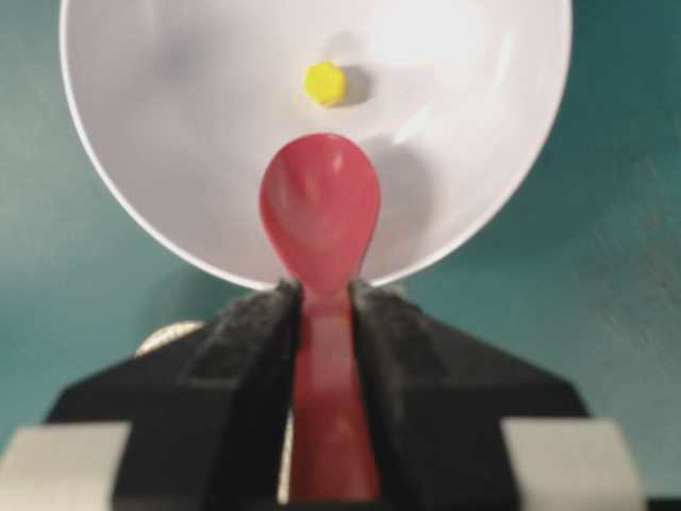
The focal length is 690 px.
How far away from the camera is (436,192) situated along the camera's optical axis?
0.732 ft

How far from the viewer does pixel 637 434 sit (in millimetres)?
281

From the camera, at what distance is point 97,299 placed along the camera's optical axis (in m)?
0.306

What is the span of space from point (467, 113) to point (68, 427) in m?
0.185

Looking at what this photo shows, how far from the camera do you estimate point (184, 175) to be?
9.18 inches

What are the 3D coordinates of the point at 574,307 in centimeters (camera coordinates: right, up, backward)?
(9.4, -1.6, -27.3)

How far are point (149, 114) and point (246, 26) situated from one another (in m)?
0.051

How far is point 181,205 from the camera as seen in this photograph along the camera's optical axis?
0.738ft

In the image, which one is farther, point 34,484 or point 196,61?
point 196,61

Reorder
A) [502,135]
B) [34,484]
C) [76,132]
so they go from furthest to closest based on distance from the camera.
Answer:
[76,132] > [502,135] > [34,484]

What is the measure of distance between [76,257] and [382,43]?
0.525ft

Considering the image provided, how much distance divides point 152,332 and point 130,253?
3.6 cm

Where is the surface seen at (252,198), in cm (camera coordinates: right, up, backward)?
(-2.9, 2.3, -24.0)

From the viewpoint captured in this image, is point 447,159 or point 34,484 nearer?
point 34,484

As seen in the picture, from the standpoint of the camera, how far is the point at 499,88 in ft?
0.722

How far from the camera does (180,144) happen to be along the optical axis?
239 millimetres

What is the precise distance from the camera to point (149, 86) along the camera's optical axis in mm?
237

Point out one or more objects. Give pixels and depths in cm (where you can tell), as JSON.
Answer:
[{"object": "spoon", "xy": [319, 209]}, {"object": "block", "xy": [325, 82], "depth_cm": 24.2}, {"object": "bowl", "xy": [159, 159], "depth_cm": 22.9}]
